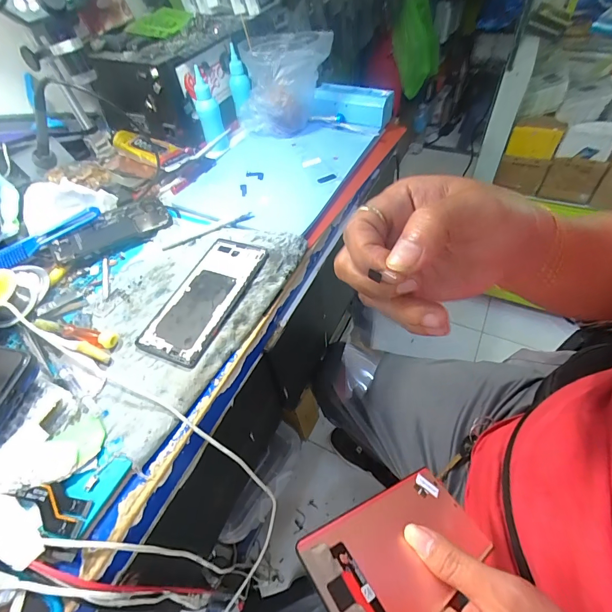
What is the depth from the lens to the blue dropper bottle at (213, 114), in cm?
55.4
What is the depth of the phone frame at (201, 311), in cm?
38.9
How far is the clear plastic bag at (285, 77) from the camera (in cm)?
55.6
